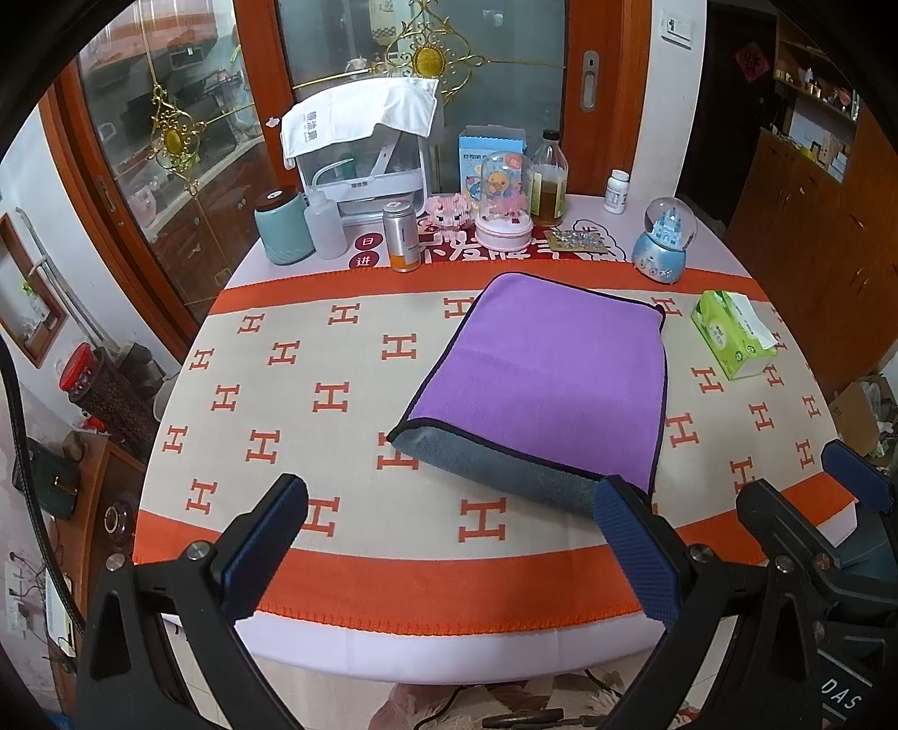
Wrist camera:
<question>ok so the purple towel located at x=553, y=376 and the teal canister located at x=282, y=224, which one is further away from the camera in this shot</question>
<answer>the teal canister</answer>
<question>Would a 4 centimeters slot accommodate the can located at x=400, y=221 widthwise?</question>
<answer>no</answer>
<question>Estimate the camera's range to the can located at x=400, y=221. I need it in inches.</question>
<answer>18.9 inches</answer>
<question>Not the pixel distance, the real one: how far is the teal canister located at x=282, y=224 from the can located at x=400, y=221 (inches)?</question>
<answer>9.3 inches</answer>
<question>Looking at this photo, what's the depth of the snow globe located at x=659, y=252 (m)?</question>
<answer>0.474 meters</answer>
